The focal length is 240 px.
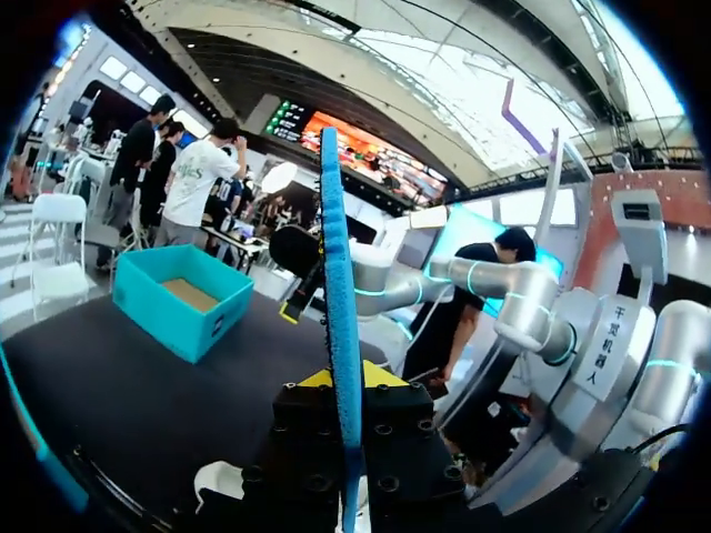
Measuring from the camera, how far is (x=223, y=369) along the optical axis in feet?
1.511

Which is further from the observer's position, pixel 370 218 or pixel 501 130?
pixel 370 218

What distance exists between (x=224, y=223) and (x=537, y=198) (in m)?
4.085

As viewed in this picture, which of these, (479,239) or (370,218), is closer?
(479,239)

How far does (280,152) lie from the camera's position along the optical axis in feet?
19.951

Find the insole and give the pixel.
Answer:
(339, 300)

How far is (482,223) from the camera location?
1.565 meters

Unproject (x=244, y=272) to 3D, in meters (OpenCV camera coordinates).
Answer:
(-1.204, 0.008, 2.423)

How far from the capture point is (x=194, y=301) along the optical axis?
63.9cm

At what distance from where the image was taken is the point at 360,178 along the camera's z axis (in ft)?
21.530

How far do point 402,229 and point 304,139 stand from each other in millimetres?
4051

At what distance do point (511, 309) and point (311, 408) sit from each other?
1.647 ft

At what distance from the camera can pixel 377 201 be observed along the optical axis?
688.6 centimetres

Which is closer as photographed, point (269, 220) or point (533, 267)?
point (533, 267)

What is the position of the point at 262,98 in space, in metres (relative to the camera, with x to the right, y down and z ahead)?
(-2.877, -5.514, 5.553)

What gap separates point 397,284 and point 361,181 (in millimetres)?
6630

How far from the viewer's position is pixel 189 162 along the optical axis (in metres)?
1.219

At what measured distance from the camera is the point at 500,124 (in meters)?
3.455
